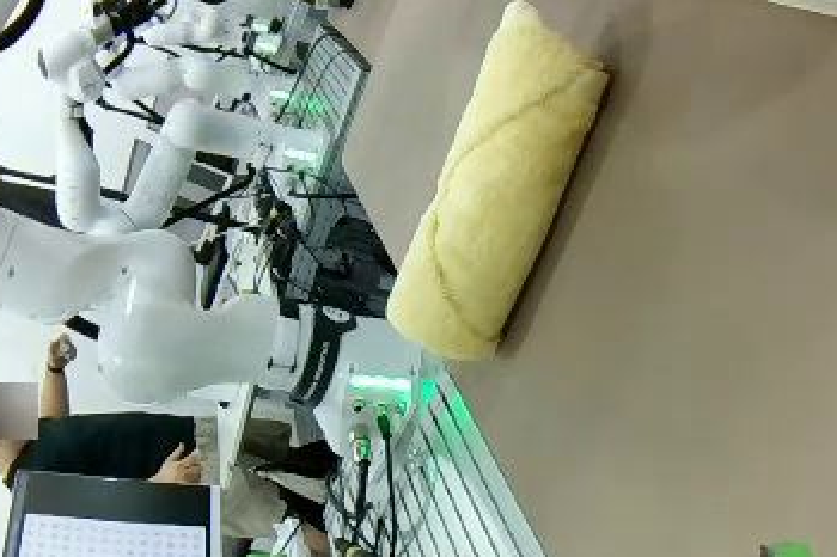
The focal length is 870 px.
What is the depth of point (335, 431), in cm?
108.7
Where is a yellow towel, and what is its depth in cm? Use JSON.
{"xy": [491, 187], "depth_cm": 52.2}
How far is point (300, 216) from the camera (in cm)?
217.2
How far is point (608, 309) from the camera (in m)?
0.478
